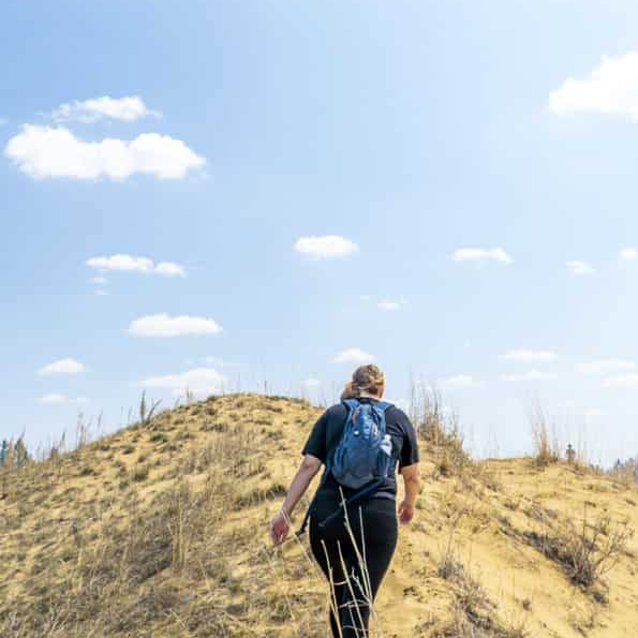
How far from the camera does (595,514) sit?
925cm

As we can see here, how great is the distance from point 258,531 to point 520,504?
10.4 feet

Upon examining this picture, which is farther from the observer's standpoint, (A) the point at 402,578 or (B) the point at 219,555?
(B) the point at 219,555

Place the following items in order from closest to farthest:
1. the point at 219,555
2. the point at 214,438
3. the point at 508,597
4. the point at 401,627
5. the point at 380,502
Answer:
the point at 380,502
the point at 401,627
the point at 508,597
the point at 219,555
the point at 214,438

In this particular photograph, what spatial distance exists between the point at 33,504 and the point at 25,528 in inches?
33.5

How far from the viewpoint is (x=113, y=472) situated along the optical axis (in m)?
11.9

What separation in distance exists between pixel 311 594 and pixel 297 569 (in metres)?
0.47

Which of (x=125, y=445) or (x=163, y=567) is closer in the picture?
(x=163, y=567)

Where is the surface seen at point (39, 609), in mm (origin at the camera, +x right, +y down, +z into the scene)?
(-3023, 3186, 8317)

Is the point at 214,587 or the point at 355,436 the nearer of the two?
the point at 355,436

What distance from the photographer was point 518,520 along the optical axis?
8.07m

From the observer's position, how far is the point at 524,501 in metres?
8.87

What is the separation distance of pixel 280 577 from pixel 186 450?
5219 mm

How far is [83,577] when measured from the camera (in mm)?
8603

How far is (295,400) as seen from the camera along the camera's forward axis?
13.1m

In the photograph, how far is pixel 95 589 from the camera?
8174mm

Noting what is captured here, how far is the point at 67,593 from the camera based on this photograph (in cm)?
835

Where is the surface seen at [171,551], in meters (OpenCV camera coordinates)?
(-1.58, 2.53, 8.15)

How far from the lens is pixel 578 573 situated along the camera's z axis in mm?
7178

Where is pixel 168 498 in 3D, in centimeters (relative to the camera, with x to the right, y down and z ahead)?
(-188, 230, 960)

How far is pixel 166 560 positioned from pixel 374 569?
181 inches

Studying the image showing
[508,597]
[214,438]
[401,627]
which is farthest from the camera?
[214,438]

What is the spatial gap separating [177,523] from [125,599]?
1.22 metres
